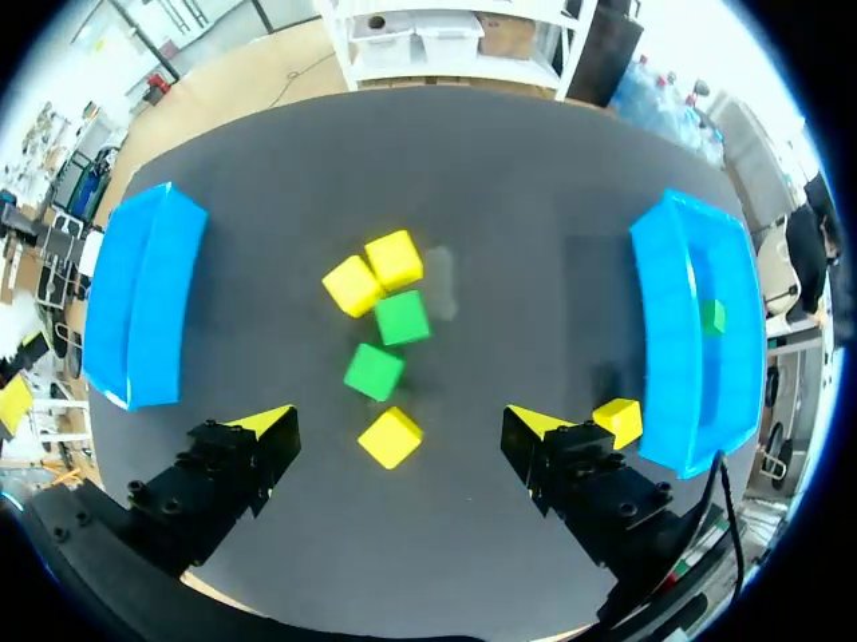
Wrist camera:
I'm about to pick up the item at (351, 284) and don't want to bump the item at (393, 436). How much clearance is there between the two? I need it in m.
0.066 m.
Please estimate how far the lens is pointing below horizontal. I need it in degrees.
82 deg.
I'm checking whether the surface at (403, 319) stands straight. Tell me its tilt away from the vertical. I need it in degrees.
88 deg.
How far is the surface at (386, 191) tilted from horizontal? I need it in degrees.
0 deg.
